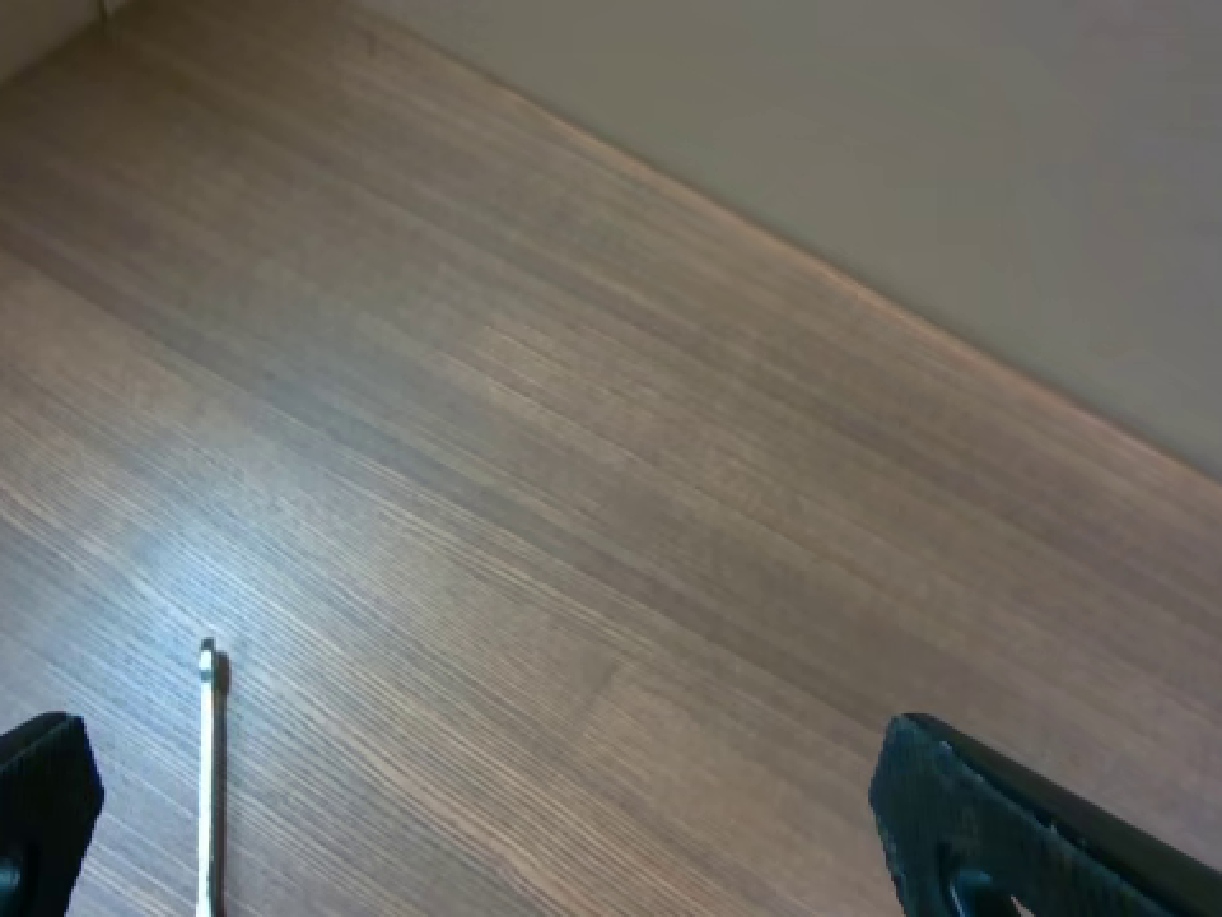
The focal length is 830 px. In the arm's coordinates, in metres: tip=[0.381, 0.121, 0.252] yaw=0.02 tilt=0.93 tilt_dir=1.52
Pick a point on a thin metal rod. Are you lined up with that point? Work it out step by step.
Thin metal rod: pixel (212, 661)
Going straight down, the gripper lands at: (419, 843)
Error right in the image ≈ -0.092 m
Error up in the image ≈ 0.069 m
Image right, in the arm's axes = (cos(yaw), sin(yaw)) = (cos(0.02), sin(0.02)) = (1.000, 0.020)
Image up, in the arm's axes = (-sin(yaw), cos(yaw)) = (-0.020, 1.000)
Move = error right · image right + error up · image up = -0.092 · (1.000, 0.020) + 0.069 · (-0.020, 1.000) = (-0.093, 0.067) m
Target = tip + move = (0.381, 0.121) + (-0.093, 0.067) = (0.288, 0.188) m
Distance to move = √((-0.093)² + 0.067²) = 0.115 m
Lined up (within 0.02 m)? 0.115 ≥ 0.02, so no
